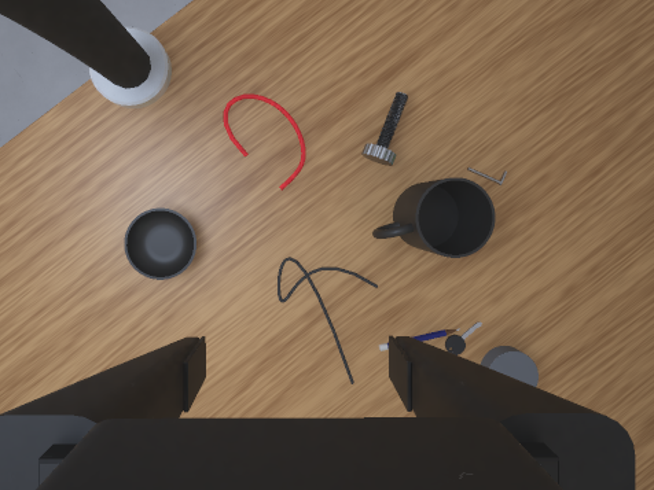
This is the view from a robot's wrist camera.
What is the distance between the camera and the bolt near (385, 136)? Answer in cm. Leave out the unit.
52.6

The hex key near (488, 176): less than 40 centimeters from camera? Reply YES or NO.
NO

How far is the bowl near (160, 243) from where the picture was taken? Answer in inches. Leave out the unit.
20.9

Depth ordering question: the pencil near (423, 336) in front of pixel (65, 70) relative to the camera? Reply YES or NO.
YES

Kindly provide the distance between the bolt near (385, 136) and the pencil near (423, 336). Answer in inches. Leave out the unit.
9.6

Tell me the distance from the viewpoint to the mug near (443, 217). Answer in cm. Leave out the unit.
56.3

